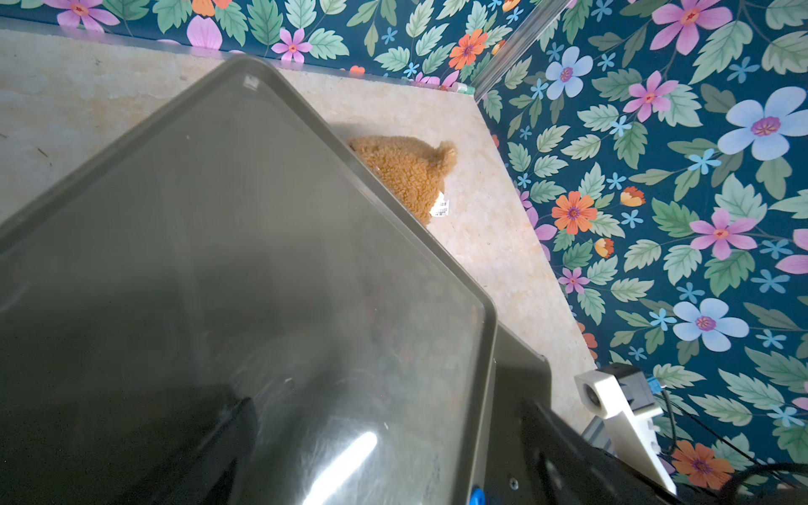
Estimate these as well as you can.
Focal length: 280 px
In the wrist camera, up or down from the end effector centerline, how far is the brown plush toy at [413, 167]? In mm, please. Digits only. Use signs: + is down.
-29
You're trying to reach the brown plush toy at [413, 167]. Move left or right?
right
how far do I still have to push forward to be even with the brown plush toy at [413, 167]
In mm, please. Digits only.
249
